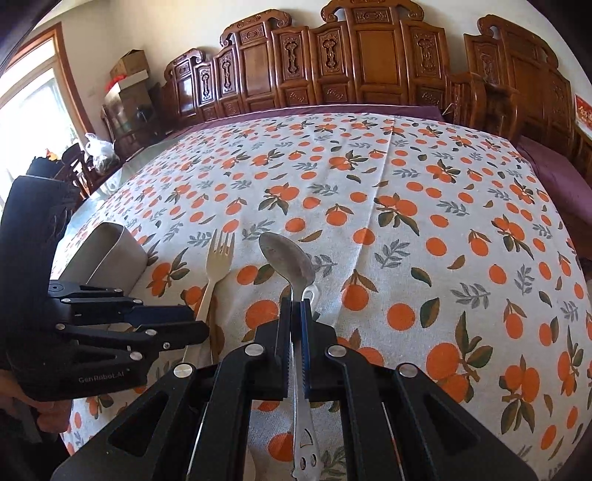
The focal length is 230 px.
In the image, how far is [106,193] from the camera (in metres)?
0.559

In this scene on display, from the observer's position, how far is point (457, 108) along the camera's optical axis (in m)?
0.536

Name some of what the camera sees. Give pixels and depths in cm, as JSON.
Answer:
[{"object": "grey metal spoon", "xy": [287, 257], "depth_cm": 15.0}]

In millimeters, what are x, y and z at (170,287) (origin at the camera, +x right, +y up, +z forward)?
(-128, -39, 208)

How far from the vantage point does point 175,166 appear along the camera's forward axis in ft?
1.550

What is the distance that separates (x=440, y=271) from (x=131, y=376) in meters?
0.218

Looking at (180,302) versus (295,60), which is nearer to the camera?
(180,302)

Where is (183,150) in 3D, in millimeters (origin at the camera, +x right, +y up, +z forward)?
(-322, 288, 560)

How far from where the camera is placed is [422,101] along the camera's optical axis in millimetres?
782

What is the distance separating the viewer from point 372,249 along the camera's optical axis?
19.0 centimetres

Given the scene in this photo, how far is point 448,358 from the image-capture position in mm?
114

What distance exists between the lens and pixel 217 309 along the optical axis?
18.1 centimetres

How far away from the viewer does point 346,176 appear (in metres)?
0.276

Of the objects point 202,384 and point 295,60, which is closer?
point 202,384

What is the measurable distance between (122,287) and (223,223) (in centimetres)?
14.7

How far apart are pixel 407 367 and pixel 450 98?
1.064 m

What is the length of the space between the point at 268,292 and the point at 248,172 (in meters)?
0.225

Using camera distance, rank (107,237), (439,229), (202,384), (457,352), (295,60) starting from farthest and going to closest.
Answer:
(295,60) → (107,237) → (439,229) → (457,352) → (202,384)
